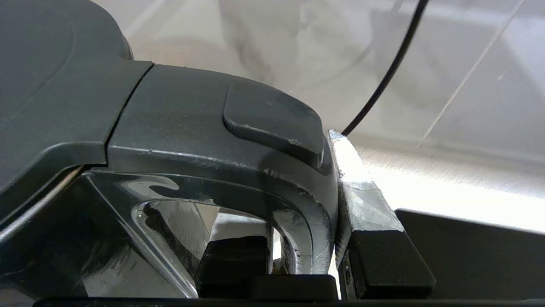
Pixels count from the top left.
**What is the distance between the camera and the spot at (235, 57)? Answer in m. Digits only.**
0.289

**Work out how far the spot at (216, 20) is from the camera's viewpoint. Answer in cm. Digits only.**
26.2

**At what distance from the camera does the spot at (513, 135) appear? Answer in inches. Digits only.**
12.5

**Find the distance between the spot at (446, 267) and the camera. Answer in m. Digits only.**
0.311

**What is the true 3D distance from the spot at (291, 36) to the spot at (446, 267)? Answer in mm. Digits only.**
305

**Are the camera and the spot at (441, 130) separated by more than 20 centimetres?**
yes

